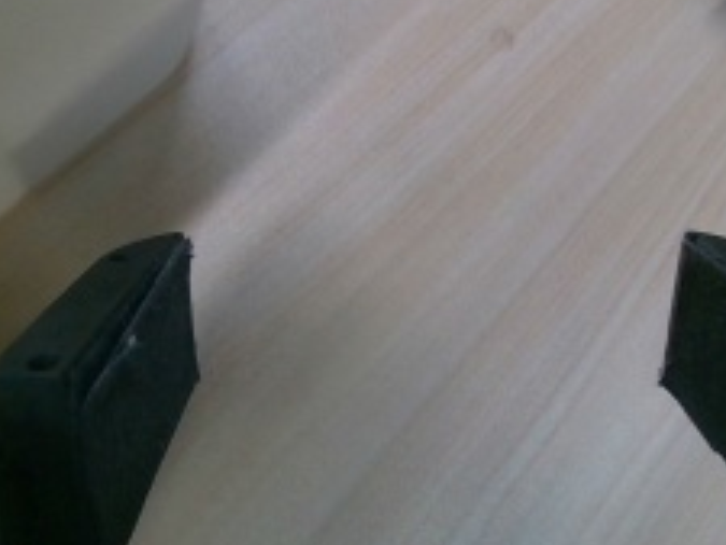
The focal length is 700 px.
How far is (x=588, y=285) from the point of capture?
0.539 ft

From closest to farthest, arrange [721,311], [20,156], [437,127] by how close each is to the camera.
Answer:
[721,311], [20,156], [437,127]

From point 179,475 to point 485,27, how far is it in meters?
0.120

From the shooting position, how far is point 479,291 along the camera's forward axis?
15.5cm

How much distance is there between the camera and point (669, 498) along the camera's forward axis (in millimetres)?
165

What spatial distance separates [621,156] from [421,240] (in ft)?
0.193

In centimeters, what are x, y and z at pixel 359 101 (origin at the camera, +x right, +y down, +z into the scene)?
(-0.1, -3.8, 15.2)

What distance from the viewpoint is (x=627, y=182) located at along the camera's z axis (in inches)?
6.75

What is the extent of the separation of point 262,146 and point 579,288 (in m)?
0.079

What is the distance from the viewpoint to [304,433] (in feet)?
0.460

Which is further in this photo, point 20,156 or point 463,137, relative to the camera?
point 463,137

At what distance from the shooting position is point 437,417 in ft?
0.488

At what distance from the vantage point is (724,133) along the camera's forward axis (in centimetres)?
18.3

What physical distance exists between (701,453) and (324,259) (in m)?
0.103

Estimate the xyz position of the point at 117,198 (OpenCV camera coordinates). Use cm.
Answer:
(-4.7, -1.4, 13.5)

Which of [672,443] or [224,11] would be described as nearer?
[224,11]

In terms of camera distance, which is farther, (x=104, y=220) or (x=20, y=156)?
(x=104, y=220)

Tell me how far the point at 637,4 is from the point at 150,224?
0.136 metres

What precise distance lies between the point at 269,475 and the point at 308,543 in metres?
0.015

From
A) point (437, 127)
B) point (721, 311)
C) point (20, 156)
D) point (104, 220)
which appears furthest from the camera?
point (437, 127)

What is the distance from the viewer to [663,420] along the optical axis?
167 mm

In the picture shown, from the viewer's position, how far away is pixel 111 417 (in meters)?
0.071

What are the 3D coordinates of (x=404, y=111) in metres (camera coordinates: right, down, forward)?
(0.009, -0.036, 0.155)
